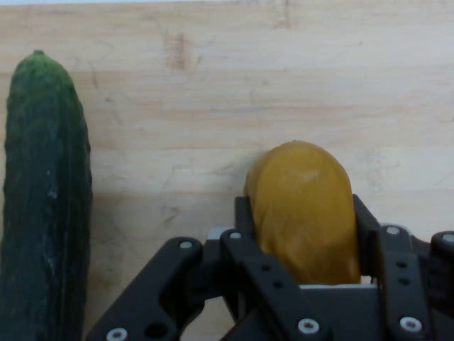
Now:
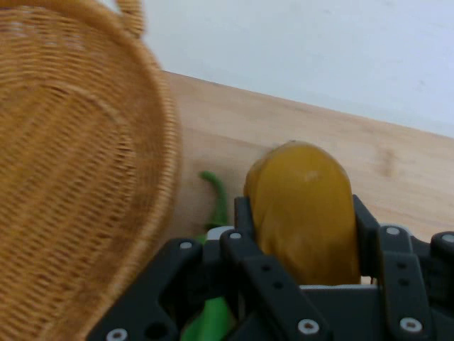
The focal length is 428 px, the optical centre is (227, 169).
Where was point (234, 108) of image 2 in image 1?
out of view
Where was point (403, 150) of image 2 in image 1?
[197, 32]
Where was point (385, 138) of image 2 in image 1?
[173, 21]
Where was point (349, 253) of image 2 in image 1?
moved
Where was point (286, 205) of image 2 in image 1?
moved
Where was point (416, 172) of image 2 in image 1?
[217, 55]
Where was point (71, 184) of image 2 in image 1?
out of view
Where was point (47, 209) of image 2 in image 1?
out of view
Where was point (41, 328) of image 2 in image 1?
out of view
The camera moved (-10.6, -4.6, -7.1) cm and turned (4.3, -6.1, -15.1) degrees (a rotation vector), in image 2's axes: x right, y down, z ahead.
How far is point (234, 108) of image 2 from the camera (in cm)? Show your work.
In image 1: out of view, so can't triangulate
Depth ≈ 35.4 cm
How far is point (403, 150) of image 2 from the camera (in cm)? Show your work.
In image 1: (197, 32)
Lens distortion: small
With the camera's turn undone = (197, 32) rotated by (-4.3, 6.1, 15.1) degrees = (274, 69)
Parallax in x = 274 - 403 = -129 px
Pixels from centre = 274 - 227 = 47 px
Depth = (focal length · move right - pixels from centre · move ahead) / parallax = (428 · (-10.6) - 47 · (-7.1)) / (-129) = (-4536.8 - (-333.7)) / (-129) = -4203.1 / (-129) = 32.6 cm
